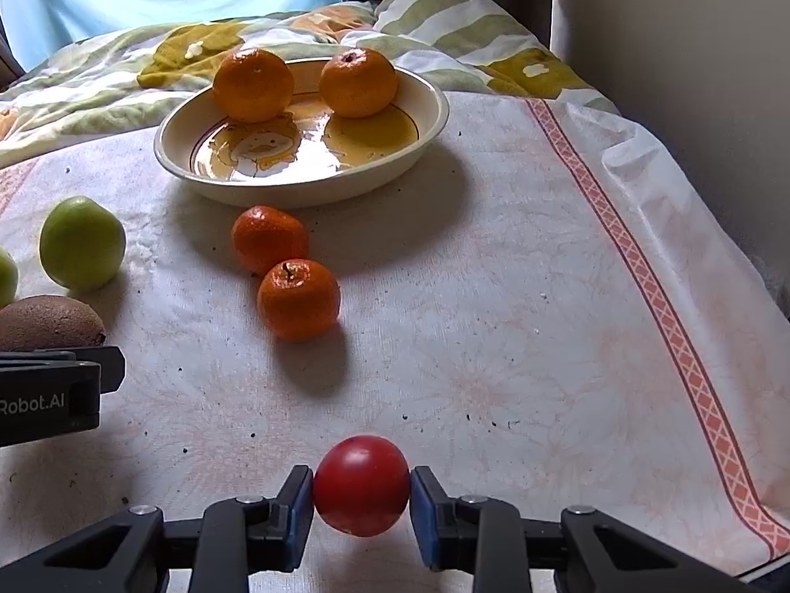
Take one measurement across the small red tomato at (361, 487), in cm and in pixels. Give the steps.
Physical size ≈ 3.0 cm
Endpoints: (361, 436), (361, 536)
Size in the image = 536 - 436 = 100 px
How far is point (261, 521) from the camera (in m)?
0.101
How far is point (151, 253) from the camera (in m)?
0.272
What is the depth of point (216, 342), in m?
0.230
